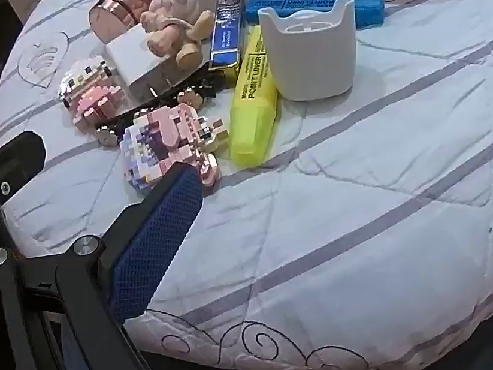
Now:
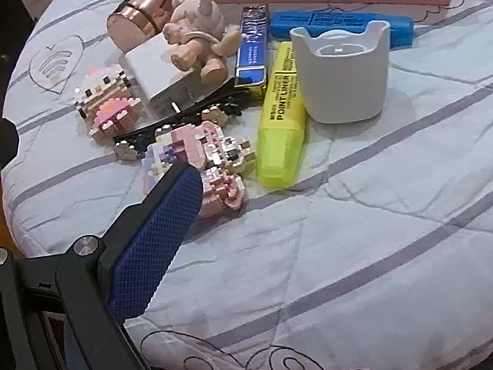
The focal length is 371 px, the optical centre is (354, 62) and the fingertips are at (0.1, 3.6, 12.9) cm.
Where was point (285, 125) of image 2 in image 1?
[256, 103]
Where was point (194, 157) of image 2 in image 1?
[168, 135]
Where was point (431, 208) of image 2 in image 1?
[402, 180]
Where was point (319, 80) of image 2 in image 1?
[287, 57]
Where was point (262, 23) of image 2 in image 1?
[236, 9]
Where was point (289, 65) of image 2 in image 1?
[261, 46]
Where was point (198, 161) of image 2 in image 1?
[171, 139]
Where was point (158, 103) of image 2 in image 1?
[137, 89]
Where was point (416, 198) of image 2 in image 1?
[387, 171]
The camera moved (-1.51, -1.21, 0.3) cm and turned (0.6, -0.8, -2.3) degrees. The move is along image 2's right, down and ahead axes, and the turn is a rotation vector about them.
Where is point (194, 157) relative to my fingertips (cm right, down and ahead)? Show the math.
Match in image 1: (168, 135)
Lens distortion: large, but it mostly cancels out here
Without the rotation = (168, 135) rotated by (-0.6, 0.8, 2.3) degrees = (171, 131)
Shift in y = 131 - 157 = -26 px
Pixels from centre = 131 - 62 = 69 px
Depth = (focal length * move down - pixels from centre * move ahead) / shift = (371 * (-1.21) - 69 * 0.3) / (-26) = (-448.91 - 20.7) / (-26) = -469.61 / (-26) = 18.1 cm
Right of the camera ≈ -8.6 cm
Down from the camera ≈ 5.1 cm
Offset = (right, down, depth) - fingertips = (-8.6, 5.1, 18.1) - (0.1, 3.6, 12.9) = (-8.7, 1.5, 5.2) cm
Is that point where the fingertips would close? no
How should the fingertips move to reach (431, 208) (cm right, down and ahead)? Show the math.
Match in image 1: (402, 180)
Lens distortion: too large to triangulate
Depth ≈ 17.8 cm
Right of the camera ≈ 3.9 cm
Down from the camera ≈ 7.5 cm
Offset = (right, down, depth) - fingertips = (3.9, 7.5, 17.8) - (0.1, 3.6, 12.9) = (3.8, 3.9, 4.9) cm
Is that point where the fingertips would close? no
